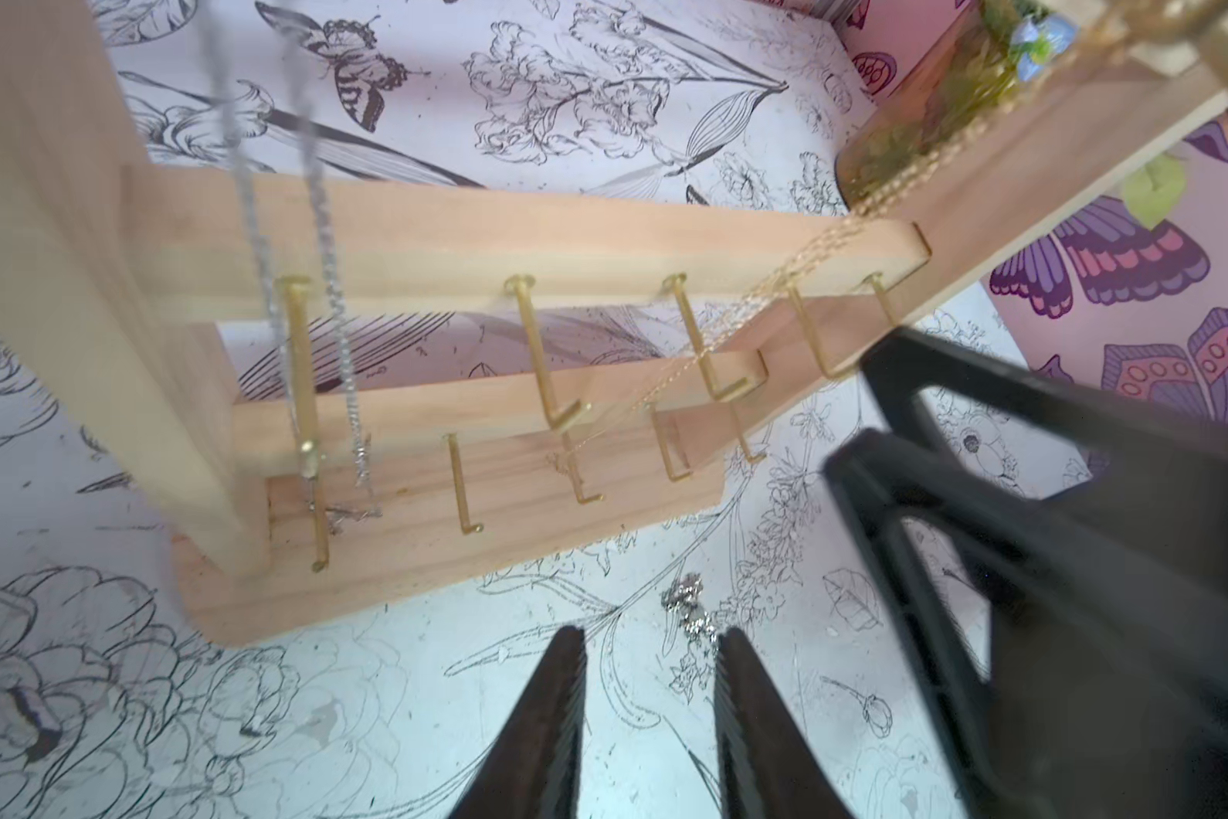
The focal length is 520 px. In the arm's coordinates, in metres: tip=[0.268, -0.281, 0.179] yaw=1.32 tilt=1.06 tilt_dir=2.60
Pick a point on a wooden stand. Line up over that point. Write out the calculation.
Wooden stand: at (89, 243)
Where the gripper would land: (476, 672)
Offset right in the image ~ -0.099 m
Offset up in the image ~ 0.050 m
Image right, in the arm's axes = (cos(yaw), sin(yaw)) = (cos(1.32), sin(1.32)) = (0.248, 0.969)
Image up, in the arm's axes = (-sin(yaw), cos(yaw)) = (-0.969, 0.248)
Move = offset right * image right + offset up * image up = -0.099 * (0.248, 0.969) + 0.050 * (-0.969, 0.248) = (-0.073, -0.084) m
Target = tip + move = (0.268, -0.281) + (-0.073, -0.084) = (0.195, -0.365) m
Distance to move = sqrt((-0.073)**2 + (-0.084)**2) = 0.111 m
Lined up already (within 0.02 m)? 0.111 >= 0.02, so no
